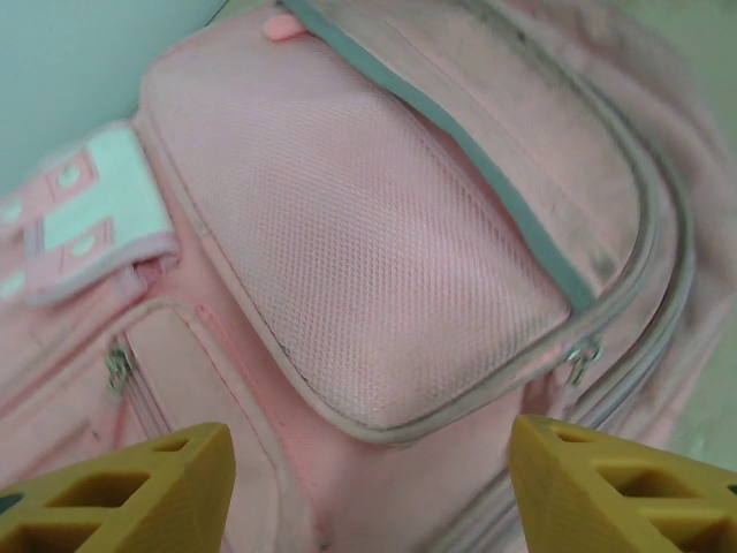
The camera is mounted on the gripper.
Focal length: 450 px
what depth is the spot at pixel (188, 505) at
[cm]
Answer: about 7.3 centimeters
How far is the spot at pixel (39, 188) located from the spot at pixel (188, 505)? [cm]
Answer: about 22.4 centimeters
is the spot at pixel (699, 364) further away than 30 centimeters from cam
Answer: no
For this image, determine the depth of the spot at pixel (650, 490). [cm]
Answer: about 7.2 centimeters
Find the real distance, not the image one, between the spot at pixel (561, 499) and the spot at pixel (699, 364). [cm]
Answer: about 18.2 centimeters
From this vantage point, how far off is the spot at pixel (33, 31)? [cm]
Answer: about 40.3 centimeters
How far back from the spot at pixel (561, 499) is the spot at pixel (39, 188) along the optical axis? [cm]
Answer: about 15.9 centimeters
